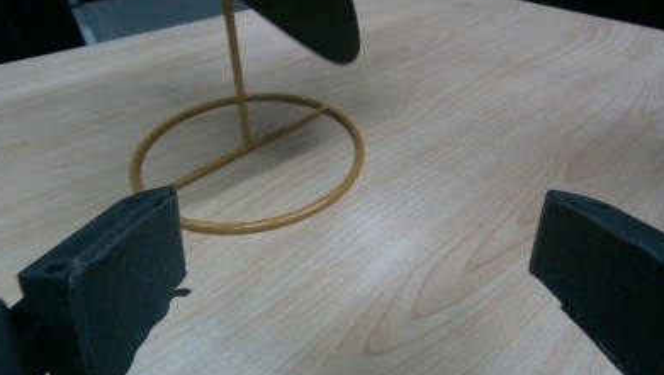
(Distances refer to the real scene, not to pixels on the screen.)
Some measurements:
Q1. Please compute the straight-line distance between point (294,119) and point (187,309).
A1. 0.170 m.

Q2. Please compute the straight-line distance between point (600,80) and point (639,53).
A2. 0.100 m.

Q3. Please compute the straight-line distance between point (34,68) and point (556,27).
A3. 0.598 m.

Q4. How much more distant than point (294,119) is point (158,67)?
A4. 0.088 m.

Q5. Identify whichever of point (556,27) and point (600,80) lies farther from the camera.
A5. Point (556,27).

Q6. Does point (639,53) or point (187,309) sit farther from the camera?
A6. Point (639,53).

